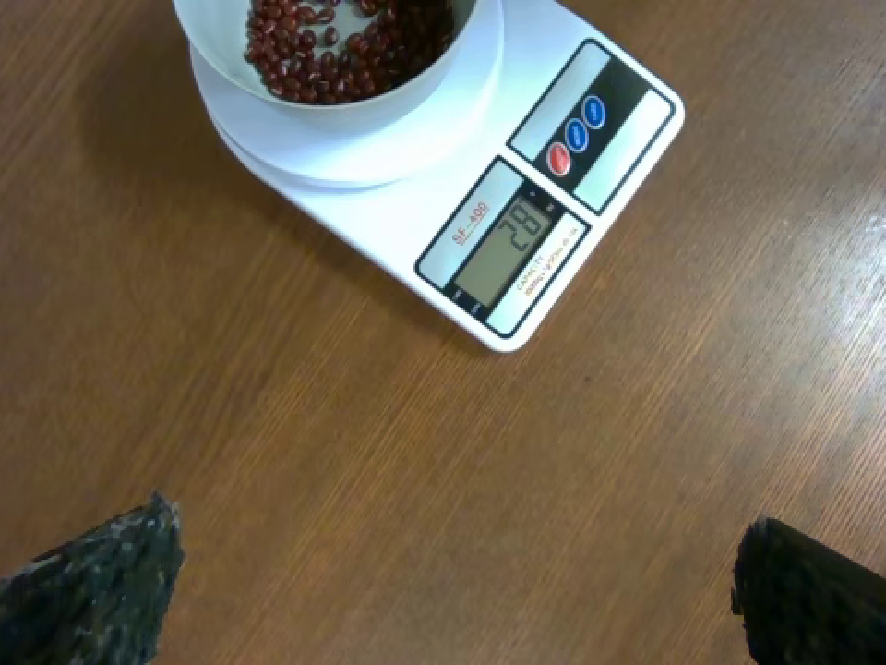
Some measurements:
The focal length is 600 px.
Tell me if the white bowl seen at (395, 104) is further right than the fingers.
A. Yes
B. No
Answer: B. No
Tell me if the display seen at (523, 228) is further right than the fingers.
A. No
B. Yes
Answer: B. Yes
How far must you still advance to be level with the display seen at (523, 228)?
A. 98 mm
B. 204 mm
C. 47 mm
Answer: B. 204 mm
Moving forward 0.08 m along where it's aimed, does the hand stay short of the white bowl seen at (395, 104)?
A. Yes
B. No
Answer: A. Yes
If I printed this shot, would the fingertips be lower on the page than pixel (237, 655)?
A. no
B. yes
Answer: A. no
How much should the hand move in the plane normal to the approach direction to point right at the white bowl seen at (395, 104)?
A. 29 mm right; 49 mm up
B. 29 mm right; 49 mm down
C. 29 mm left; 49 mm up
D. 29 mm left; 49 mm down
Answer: C. 29 mm left; 49 mm up
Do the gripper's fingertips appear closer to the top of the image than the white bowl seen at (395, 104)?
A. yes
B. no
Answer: B. no
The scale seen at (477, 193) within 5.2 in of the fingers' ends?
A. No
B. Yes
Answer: A. No
